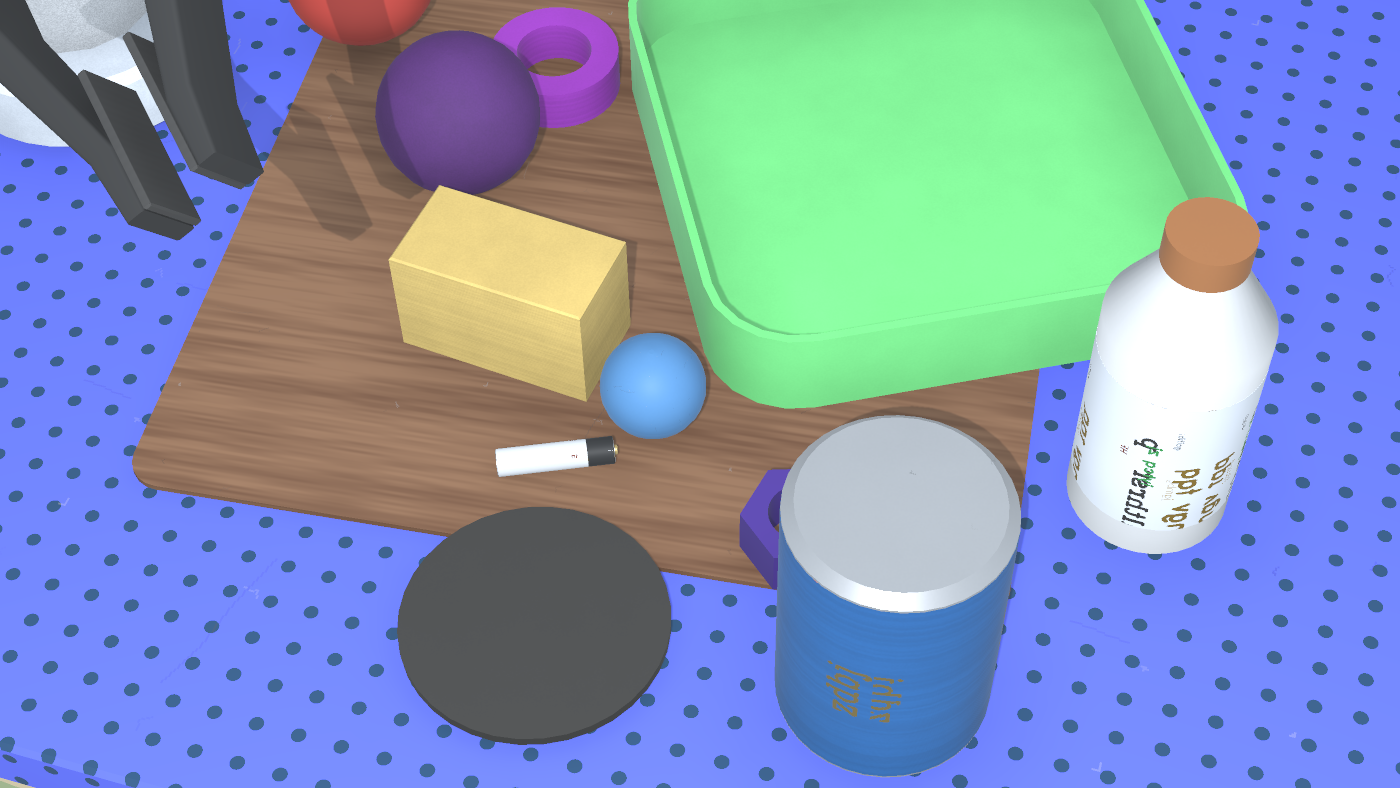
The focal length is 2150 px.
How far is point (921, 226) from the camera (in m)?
0.876
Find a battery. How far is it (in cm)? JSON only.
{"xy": [555, 456], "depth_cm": 79.7}
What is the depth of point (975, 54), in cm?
93.9
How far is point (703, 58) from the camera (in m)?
0.939
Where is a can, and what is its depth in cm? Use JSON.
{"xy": [892, 592], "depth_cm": 63.9}
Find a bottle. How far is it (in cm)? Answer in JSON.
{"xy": [1173, 383], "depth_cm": 70.7}
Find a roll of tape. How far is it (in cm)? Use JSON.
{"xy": [572, 43], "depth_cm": 93.6}
